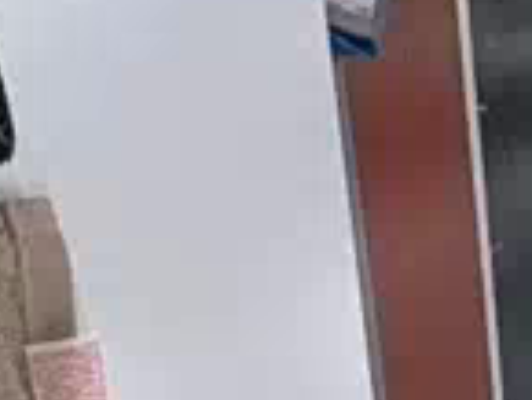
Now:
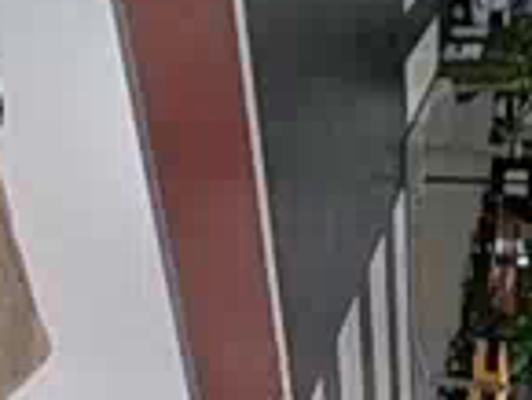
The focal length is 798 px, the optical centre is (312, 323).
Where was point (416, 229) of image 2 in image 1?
out of view
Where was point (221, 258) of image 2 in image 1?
out of view
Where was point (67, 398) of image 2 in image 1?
out of view
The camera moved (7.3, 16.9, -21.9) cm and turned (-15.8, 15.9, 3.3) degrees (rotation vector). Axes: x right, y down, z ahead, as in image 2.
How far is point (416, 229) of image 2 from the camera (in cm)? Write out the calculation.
Same point in image 1: out of view, so can't triangulate
Depth ≈ 699.7 cm
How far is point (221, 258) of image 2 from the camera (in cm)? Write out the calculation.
Same point in image 1: out of view, so can't triangulate
Depth ≈ 301.8 cm
